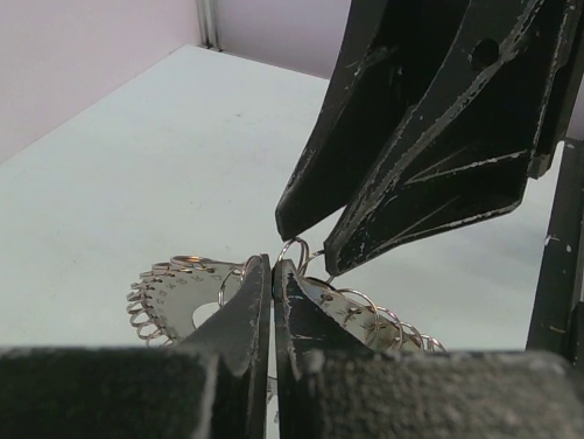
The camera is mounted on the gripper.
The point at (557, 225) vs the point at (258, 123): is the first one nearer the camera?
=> yes
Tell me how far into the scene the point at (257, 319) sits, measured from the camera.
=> 3.7 inches
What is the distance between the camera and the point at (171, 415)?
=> 1.3 inches
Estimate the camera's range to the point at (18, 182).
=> 23.7 inches
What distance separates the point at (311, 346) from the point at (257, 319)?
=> 0.7 inches
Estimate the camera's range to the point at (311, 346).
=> 3.2 inches
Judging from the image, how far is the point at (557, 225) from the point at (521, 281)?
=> 4.7 inches
